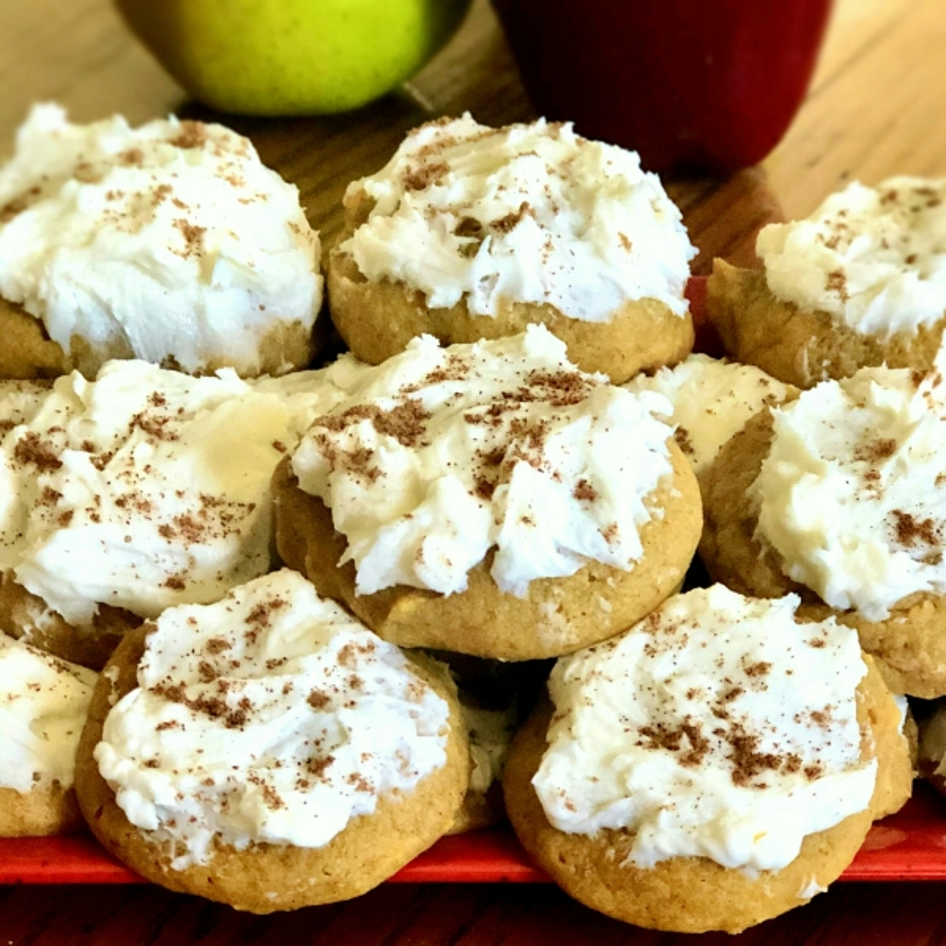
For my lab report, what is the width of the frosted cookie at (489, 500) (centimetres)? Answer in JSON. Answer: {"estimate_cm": 6.4}
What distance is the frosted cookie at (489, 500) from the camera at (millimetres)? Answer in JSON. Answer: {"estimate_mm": 239}
